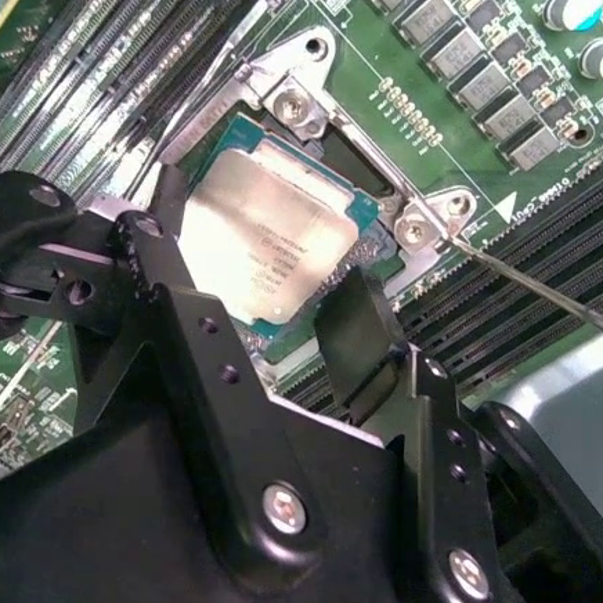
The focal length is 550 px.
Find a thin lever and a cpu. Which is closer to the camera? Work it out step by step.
Thin lever: pixel (563, 302), depth ~ 10.9 cm
Cpu: pixel (270, 233), depth ~ 14.6 cm
Comparison: 10.9 < 14.6
Closer to the camera: thin lever
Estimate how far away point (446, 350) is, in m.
0.167
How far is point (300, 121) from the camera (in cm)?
13.3
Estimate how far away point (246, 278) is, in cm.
15.3
